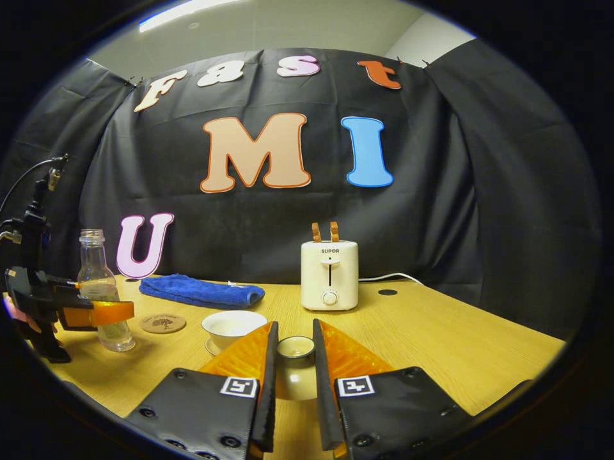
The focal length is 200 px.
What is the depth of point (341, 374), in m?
0.070
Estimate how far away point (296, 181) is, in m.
0.705
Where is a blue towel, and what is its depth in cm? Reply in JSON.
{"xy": [176, 288], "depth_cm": 48.4}
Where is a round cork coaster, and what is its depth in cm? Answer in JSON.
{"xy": [162, 323], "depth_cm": 30.2}
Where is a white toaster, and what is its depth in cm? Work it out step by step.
Pixel: (330, 264)
Edge pixels: (300, 275), (358, 275)
Size in the image = 358 - 300 = 58 px
Real size ~ 13.3 cm
Distance = focal length * real size / size in the image = 200 * 13.3 / 58 = 45.9 cm
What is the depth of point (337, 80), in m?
0.660
